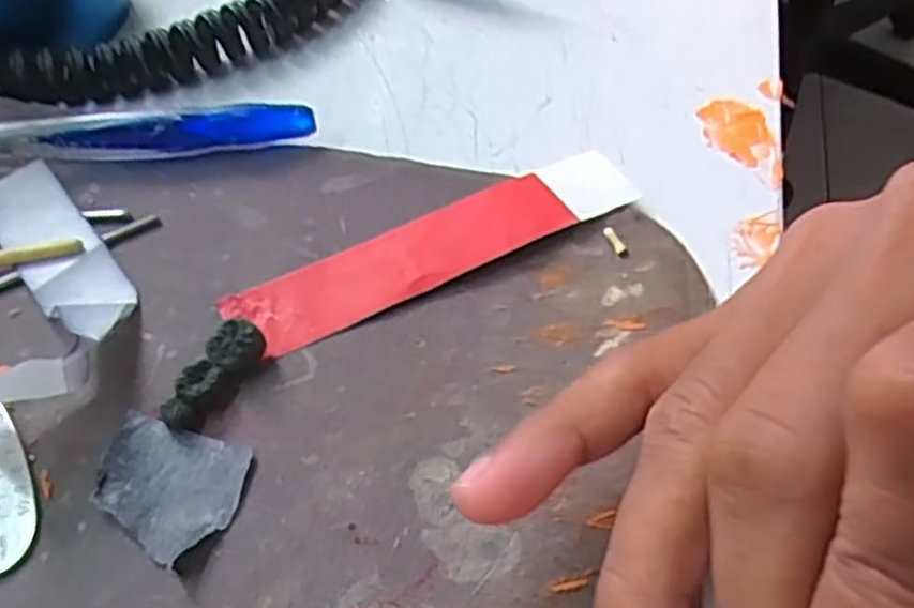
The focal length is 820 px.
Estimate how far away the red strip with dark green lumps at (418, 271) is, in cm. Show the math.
Opposite edges: (160, 406), (617, 169)
True span ~ 11.8 cm
Apparent span = sqrt((617 - 160)**2 + (406 - 169)**2) = 515 px
Depth = focal length * true span / apparent span = 820 * 11.8 / 515 = 18.8 cm
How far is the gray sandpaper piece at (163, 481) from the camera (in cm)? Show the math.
Opposite edges: (98, 472), (234, 515)
True span ~ 2.8 cm
Apparent span = sqrt((234 - 98)**2 + (515 - 472)**2) = 143 px
Depth = focal length * true span / apparent span = 820 * 2.8 / 143 = 16.1 cm
